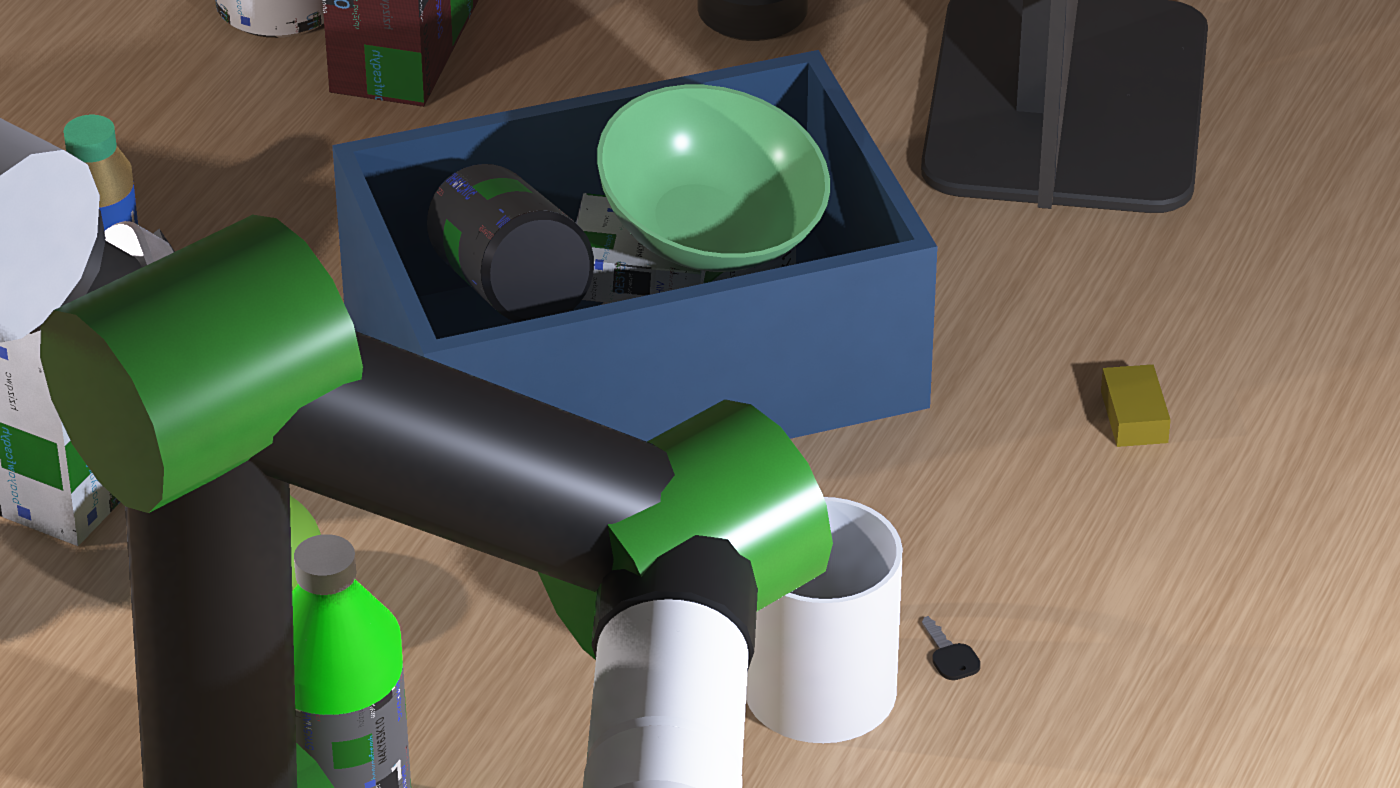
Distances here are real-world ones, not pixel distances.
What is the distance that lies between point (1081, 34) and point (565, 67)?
1.098ft

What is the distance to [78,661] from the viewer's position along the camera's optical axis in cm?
223.9

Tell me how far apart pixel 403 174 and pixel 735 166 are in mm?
195

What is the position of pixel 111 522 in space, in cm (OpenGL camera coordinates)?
(-33.2, -7.3, -232.5)

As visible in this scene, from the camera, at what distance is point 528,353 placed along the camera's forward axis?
227.4 cm

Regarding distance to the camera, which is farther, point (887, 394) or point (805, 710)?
point (887, 394)

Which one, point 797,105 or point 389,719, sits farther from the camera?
point 797,105

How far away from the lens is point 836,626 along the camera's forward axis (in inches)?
84.10

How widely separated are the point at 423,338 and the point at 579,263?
10.4 cm

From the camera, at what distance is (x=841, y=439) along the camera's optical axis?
93.64 inches

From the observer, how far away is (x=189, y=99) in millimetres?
2632

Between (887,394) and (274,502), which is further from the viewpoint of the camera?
(887,394)

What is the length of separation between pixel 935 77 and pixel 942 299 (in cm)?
21.6

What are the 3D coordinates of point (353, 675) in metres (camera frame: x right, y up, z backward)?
(-0.171, -0.139, -2.038)

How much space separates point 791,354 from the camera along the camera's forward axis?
233.8cm

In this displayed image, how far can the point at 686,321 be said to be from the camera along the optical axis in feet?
7.535

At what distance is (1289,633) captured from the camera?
2.255m

